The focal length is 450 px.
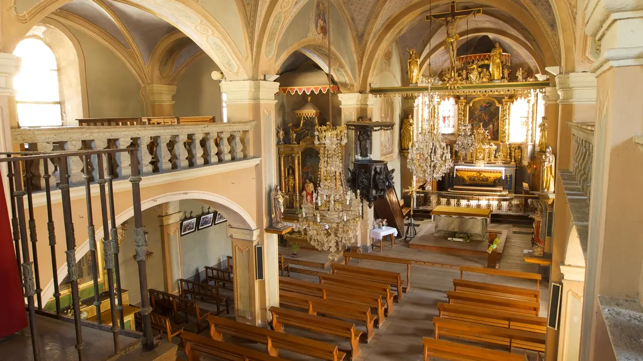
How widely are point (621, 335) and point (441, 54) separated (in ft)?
71.5

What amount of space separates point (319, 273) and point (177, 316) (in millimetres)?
3778

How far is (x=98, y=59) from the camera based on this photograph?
1162 centimetres

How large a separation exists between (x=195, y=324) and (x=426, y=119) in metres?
8.29

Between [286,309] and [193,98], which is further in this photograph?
[193,98]

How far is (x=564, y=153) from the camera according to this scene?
24.6ft

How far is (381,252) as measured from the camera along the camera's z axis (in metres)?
16.0

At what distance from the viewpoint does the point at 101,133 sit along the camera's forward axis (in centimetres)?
635

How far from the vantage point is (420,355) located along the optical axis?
357 inches

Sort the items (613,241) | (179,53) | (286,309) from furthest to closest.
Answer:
1. (179,53)
2. (286,309)
3. (613,241)

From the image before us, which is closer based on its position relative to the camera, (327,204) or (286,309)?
(327,204)

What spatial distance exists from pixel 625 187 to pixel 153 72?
39.6 ft

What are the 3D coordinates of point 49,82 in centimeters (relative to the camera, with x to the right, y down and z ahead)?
(-661, -238, 1090)

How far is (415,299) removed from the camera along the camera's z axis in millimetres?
12008

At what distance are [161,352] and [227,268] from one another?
12135mm

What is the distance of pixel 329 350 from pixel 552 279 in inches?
167

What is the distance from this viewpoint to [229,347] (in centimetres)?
820

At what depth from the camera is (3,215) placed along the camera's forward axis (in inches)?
94.7

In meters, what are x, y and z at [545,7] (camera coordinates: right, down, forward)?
(5.31, -4.10, 10.61)

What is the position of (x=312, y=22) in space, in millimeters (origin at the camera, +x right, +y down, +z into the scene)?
(-226, -4122, 11664)

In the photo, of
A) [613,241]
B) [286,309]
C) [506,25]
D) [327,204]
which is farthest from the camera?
[506,25]

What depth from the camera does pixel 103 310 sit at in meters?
10.4

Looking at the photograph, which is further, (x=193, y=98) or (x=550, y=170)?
(x=193, y=98)
